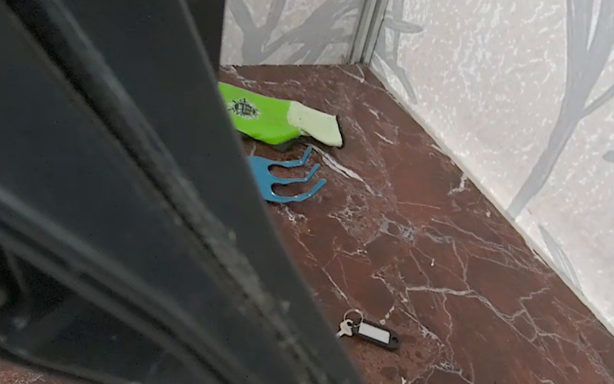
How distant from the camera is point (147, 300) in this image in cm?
6.4

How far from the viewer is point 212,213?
0.231 feet

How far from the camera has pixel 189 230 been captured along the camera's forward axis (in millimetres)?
70

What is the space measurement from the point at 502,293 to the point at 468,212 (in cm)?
12.9

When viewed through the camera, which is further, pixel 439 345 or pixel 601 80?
pixel 601 80

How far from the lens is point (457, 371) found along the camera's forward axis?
1.444ft

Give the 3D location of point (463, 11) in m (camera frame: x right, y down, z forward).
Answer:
(0.225, -0.234, 0.725)

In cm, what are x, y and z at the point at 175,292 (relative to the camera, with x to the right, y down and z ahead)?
(-1.6, 1.2, 6.4)

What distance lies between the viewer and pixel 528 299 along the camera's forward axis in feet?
1.74

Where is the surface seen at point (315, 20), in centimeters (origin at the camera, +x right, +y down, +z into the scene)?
(2.0, -25.1, 85.4)

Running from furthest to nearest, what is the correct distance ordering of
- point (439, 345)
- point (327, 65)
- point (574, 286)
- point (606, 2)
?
1. point (327, 65)
2. point (574, 286)
3. point (606, 2)
4. point (439, 345)

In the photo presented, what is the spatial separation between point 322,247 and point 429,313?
0.421ft

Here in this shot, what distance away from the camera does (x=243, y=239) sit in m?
0.07

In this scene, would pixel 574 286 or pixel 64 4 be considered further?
pixel 574 286

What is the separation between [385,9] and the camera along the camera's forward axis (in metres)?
0.87

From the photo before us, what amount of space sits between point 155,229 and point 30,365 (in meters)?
0.05

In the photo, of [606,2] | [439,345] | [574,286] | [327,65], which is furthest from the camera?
[327,65]

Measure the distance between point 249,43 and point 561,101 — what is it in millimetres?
471

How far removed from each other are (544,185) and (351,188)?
259mm

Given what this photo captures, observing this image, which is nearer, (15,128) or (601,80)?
(15,128)

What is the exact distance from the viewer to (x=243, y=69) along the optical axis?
0.76m

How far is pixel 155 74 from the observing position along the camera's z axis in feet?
0.25
